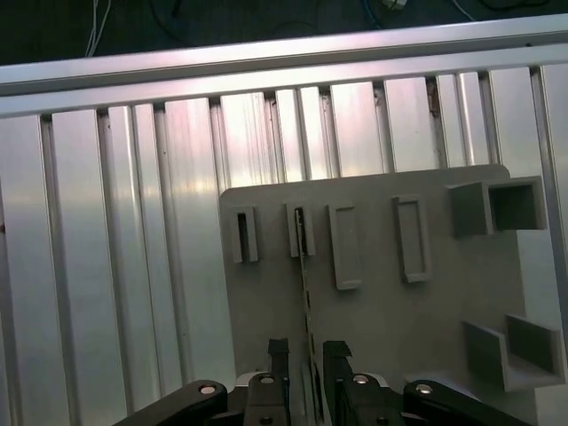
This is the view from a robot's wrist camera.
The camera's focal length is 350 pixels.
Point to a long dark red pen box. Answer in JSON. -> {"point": null}
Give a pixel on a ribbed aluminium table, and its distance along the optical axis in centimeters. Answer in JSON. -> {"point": [134, 267], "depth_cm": 24.6}
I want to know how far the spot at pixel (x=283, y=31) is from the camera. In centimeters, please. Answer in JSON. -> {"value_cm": 108.0}
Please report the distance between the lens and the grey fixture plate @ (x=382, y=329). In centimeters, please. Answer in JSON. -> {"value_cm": 24.1}
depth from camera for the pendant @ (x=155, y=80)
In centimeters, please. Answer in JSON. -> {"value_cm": null}
